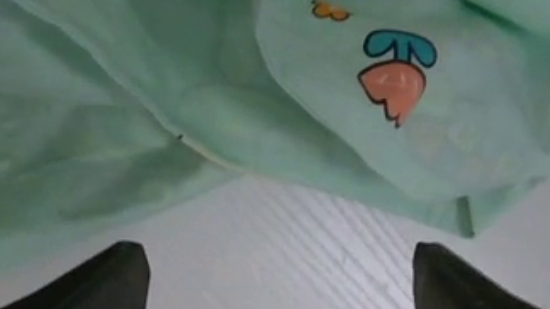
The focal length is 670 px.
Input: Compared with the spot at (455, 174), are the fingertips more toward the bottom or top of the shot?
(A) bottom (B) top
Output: (A)
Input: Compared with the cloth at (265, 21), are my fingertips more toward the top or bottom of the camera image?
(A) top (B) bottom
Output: (B)
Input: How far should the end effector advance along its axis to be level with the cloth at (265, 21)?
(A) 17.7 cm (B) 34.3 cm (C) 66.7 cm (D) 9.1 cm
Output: (D)
